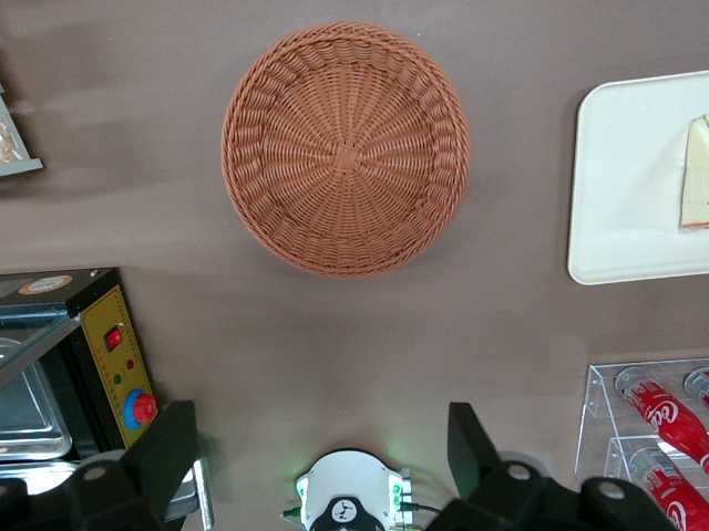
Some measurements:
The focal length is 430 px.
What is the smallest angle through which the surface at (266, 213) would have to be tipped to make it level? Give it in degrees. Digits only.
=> 56
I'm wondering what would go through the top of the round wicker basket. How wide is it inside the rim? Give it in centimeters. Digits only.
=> 27.3
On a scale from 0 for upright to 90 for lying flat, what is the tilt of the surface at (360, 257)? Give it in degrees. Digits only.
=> 37
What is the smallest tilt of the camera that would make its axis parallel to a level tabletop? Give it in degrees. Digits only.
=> 69
